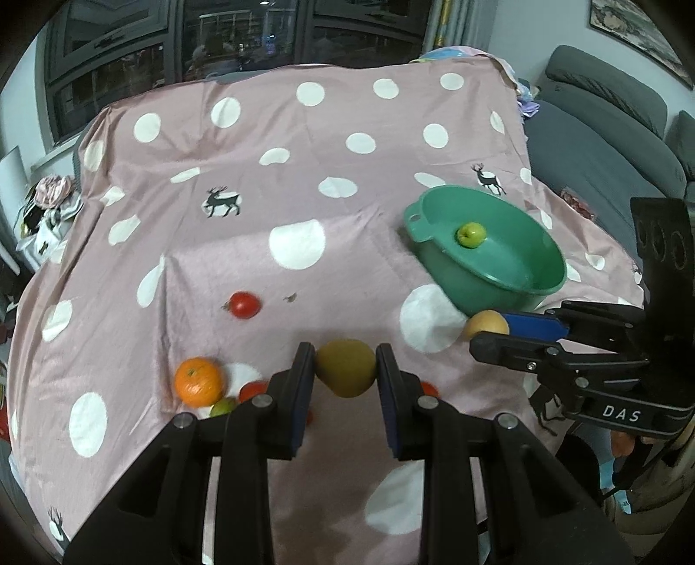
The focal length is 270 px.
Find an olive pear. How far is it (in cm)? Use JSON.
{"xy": [346, 367], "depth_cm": 10.3}
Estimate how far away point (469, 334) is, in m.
0.144
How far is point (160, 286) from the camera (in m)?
0.231
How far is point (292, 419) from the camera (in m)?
0.073
